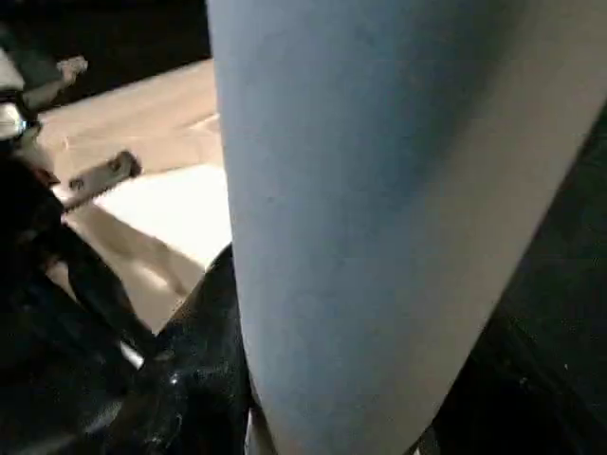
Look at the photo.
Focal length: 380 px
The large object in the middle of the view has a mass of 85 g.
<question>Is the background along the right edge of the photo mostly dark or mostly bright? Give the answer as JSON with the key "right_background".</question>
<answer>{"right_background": "dark"}</answer>
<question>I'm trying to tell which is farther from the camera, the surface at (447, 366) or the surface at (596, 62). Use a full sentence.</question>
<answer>Between the surface at (447, 366) and the surface at (596, 62), the more distant from the lens is the surface at (447, 366).</answer>
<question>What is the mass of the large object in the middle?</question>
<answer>85 g</answer>
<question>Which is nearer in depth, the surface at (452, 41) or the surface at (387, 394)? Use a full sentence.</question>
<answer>From the camera's viewpoint, the closer of the surface at (452, 41) and the surface at (387, 394) is the surface at (452, 41).</answer>
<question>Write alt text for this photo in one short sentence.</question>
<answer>A blurry close-up of a smooth, tapered blue-grey object in front of dark surroundings and a cream surface.</answer>
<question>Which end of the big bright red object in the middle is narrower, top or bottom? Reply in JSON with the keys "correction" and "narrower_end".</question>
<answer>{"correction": "The big object in the middle is pale blue-grey, not bright red", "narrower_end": "bottom"}</answer>
